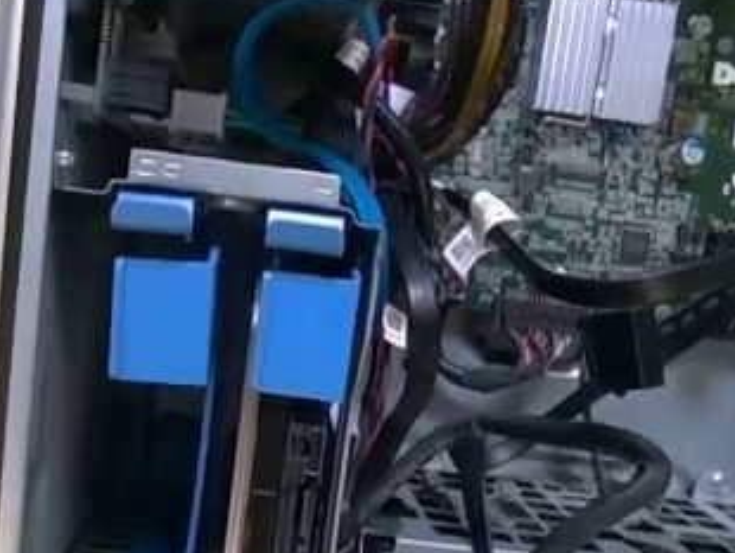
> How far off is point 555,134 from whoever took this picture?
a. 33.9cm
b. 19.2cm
a
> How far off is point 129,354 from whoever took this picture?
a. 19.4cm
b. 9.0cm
a
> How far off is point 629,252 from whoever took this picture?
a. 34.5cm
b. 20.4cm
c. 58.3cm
a
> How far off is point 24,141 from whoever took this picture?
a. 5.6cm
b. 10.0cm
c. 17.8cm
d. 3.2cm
c
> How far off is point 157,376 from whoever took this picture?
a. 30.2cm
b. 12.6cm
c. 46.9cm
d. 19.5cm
d
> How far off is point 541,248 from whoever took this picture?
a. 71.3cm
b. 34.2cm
b
